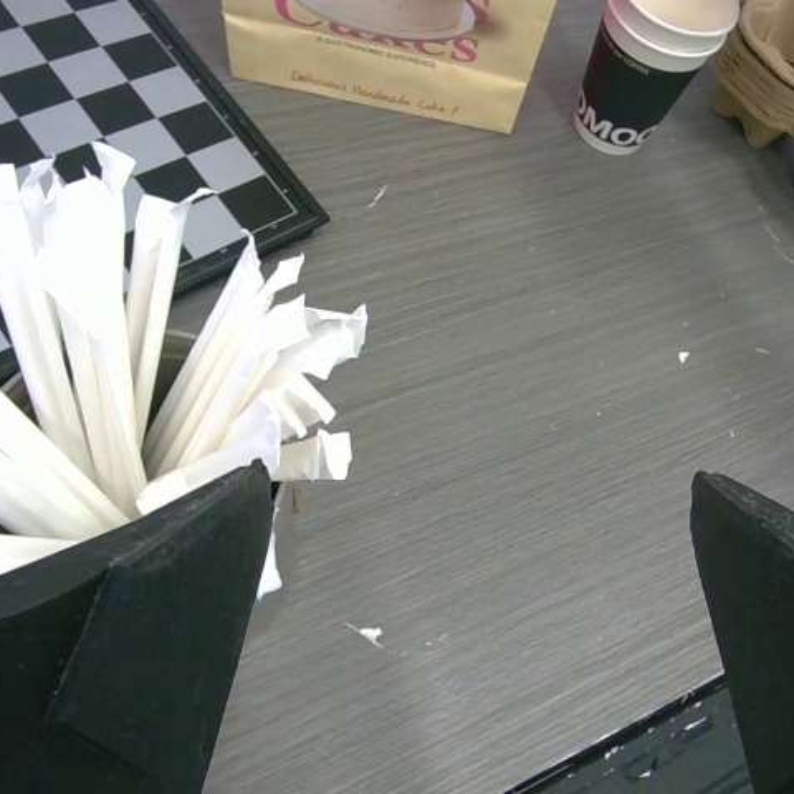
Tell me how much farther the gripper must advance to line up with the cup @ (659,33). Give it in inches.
approx. 15.4 inches
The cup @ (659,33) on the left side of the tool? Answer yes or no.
no
